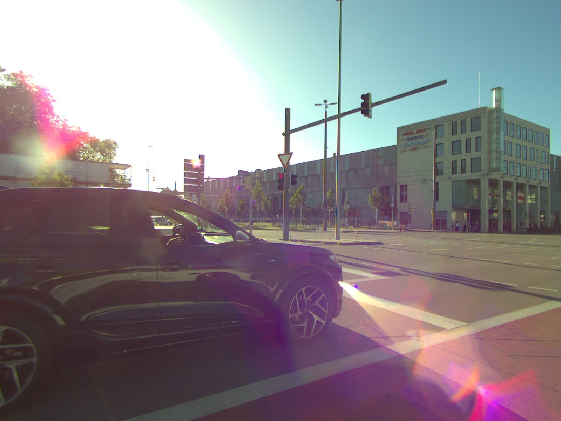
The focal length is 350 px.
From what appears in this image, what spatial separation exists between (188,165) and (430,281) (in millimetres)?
28247

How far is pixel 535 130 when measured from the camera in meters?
73.3

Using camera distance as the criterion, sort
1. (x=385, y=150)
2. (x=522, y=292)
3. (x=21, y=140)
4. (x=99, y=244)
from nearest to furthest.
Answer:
1. (x=99, y=244)
2. (x=522, y=292)
3. (x=21, y=140)
4. (x=385, y=150)

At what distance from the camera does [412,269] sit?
931cm

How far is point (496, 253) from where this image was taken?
13.7m

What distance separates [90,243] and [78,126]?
70591mm

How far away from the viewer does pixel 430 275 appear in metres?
8.40

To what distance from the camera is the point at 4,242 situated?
2.52m

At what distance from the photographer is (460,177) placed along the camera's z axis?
6446cm

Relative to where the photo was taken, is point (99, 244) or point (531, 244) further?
point (531, 244)

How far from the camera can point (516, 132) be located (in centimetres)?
6863

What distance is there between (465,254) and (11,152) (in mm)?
47236

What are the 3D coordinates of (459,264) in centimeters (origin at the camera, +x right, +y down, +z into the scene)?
(536, 155, 1052)

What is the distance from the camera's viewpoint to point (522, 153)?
7007 centimetres

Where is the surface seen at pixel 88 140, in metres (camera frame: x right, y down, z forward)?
(-35.11, -12.21, 62.12)

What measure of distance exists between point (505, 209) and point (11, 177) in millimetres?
87773

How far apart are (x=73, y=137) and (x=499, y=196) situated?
73.3 meters

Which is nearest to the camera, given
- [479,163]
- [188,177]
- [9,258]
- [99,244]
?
[9,258]

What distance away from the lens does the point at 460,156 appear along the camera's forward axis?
64426mm

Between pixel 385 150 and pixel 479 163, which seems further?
pixel 385 150

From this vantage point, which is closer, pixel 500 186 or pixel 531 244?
pixel 531 244

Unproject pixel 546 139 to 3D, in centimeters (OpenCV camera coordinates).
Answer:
(5694, -1456, 7607)

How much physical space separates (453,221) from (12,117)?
71.3 meters
